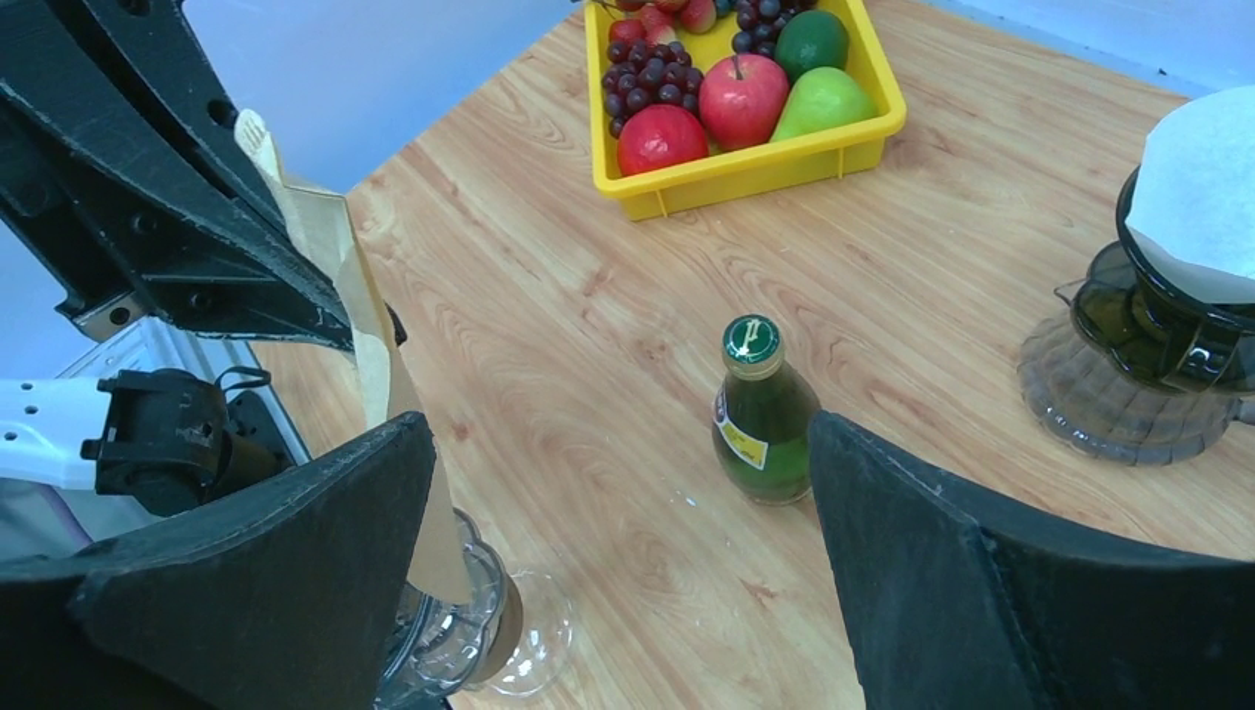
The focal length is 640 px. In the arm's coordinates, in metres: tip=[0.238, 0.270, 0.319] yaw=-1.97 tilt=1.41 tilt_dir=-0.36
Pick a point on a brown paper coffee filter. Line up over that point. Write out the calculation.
Brown paper coffee filter: pixel (320, 230)
Where the gripper would land: (731, 612)
Offset right in the picture ≈ -0.070 m
Offset up in the picture ≈ 0.053 m
Picture right, in the arm's axes = (cos(yaw), sin(yaw)) = (cos(-1.97), sin(-1.97)) = (-0.389, -0.921)
Picture up, in the arm's axes = (-sin(yaw), cos(yaw)) = (0.921, -0.389)
Move = offset right × picture right + offset up × picture up = -0.070 × (-0.389, -0.921) + 0.053 × (0.921, -0.389) = (0.076, 0.044) m
New position = tip + move = (0.238, 0.270) + (0.076, 0.044) = (0.314, 0.314) m
Length of the move = √(0.076² + 0.044²) = 0.088 m
Lined up before the move (within 0.02 m)? 0.088 ≥ 0.02, so no
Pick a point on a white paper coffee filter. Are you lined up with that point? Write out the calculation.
White paper coffee filter: pixel (1192, 215)
Where the gripper would land: (731, 612)
Offset right in the picture ≈ 0.209 m
Offset up in the picture ≈ 0.109 m
Picture right, in the arm's axes = (cos(yaw), sin(yaw)) = (cos(-1.97), sin(-1.97)) = (-0.389, -0.921)
Picture up, in the arm's axes = (-sin(yaw), cos(yaw)) = (0.921, -0.389)
Move = offset right × picture right + offset up × picture up = 0.209 × (-0.389, -0.921) + 0.109 × (0.921, -0.389) = (0.019, -0.235) m
New position = tip + move = (0.238, 0.270) + (0.019, -0.235) = (0.257, 0.035) m
Length of the move = √(0.019² + (-0.235)²) = 0.236 m
Lined up (within 0.02 m)? 0.236 ≥ 0.02, so no
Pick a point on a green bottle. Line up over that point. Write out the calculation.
Green bottle: pixel (764, 400)
Where the gripper would land: (731, 612)
Offset right in the picture ≈ 0.038 m
Offset up in the picture ≈ 0.076 m
Picture right, in the arm's axes = (cos(yaw), sin(yaw)) = (cos(-1.97), sin(-1.97)) = (-0.389, -0.921)
Picture up, in the arm's axes = (-sin(yaw), cos(yaw)) = (0.921, -0.389)
Move = offset right × picture right + offset up × picture up = 0.038 × (-0.389, -0.921) + 0.076 × (0.921, -0.389) = (0.055, -0.065) m
New position = tip + move = (0.238, 0.270) + (0.055, -0.065) = (0.293, 0.205) m
Length of the move = √(0.055² + (-0.065)²) = 0.085 m
Lined up before the move (within 0.02 m)? 0.085 ≥ 0.02, so no
